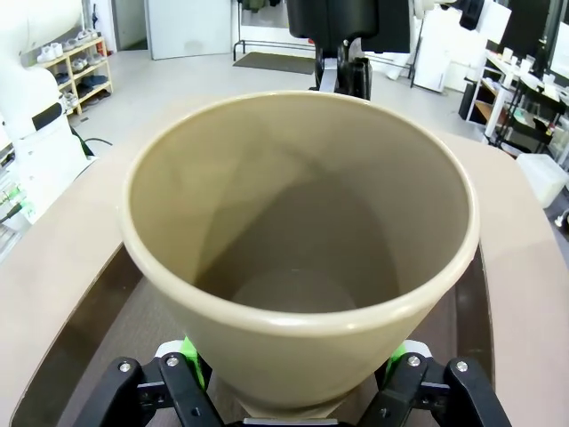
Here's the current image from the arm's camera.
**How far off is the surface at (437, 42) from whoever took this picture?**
Approximately 269.3 centimeters.

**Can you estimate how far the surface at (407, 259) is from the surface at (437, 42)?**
Roughly 350.4 centimeters.

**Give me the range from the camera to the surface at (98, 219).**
The camera is 28.9 centimeters from the surface at (98, 219).

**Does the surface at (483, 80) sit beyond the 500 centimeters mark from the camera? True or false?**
false

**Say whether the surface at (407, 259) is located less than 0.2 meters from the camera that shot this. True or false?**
true

